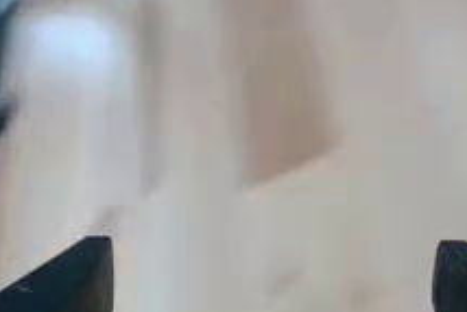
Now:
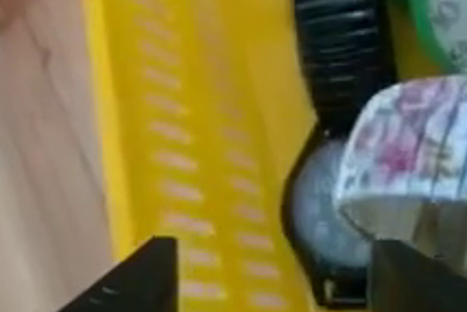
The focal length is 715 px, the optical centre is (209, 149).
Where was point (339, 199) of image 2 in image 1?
out of view
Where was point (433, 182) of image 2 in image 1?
out of view
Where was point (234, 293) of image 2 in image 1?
out of view
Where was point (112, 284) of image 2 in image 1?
on the gripper
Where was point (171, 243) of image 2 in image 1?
on the gripper
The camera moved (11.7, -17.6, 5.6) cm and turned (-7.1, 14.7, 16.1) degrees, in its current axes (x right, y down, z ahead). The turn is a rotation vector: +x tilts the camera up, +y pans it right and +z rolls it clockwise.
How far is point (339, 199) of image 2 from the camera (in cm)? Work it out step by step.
In image 1: out of view, so can't triangulate
Depth by eye ≈ 11.7 cm
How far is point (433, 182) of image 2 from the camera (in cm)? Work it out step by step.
In image 1: out of view, so can't triangulate
Depth by eye ≈ 10.2 cm
